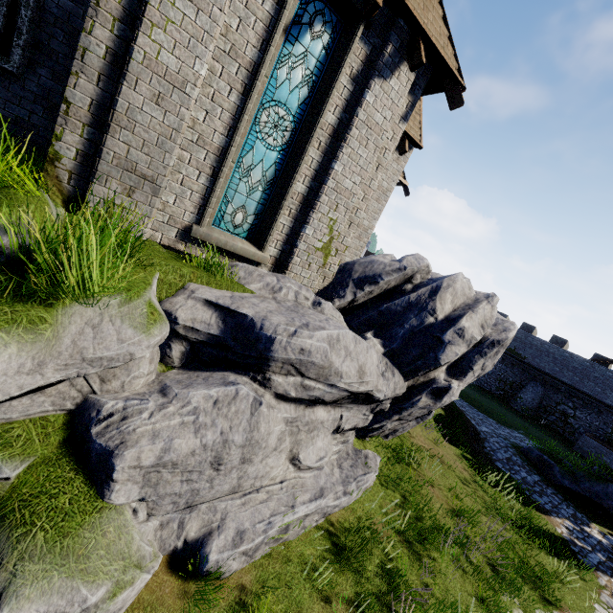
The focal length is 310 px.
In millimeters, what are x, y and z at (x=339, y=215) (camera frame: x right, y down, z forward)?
(772, -2138, 7164)

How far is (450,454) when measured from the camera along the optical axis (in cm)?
1225

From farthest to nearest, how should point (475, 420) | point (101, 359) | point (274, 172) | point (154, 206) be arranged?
point (475, 420)
point (274, 172)
point (154, 206)
point (101, 359)

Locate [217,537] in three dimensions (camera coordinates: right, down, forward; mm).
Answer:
(-1200, 3134, 4152)

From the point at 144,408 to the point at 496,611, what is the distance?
27.7ft

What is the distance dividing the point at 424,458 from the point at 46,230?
11088 mm

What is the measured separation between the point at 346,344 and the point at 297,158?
3.98 m

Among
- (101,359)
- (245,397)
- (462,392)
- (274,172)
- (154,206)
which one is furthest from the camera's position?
(462,392)

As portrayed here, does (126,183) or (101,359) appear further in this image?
(126,183)

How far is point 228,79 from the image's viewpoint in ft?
17.2

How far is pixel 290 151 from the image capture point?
6430mm

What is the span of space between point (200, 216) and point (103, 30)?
281 cm

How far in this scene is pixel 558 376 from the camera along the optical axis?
2702cm

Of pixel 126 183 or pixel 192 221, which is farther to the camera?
pixel 192 221

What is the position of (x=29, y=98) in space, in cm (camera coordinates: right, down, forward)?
(-566, -425, 625)

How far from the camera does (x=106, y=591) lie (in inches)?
118

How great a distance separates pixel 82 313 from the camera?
3.25 m

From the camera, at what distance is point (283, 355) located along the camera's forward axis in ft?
15.2

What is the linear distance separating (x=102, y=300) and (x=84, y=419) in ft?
4.52

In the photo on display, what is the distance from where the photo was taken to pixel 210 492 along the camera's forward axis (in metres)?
3.97

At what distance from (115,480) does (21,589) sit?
926mm

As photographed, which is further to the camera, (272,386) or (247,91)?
(247,91)

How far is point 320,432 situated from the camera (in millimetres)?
6172
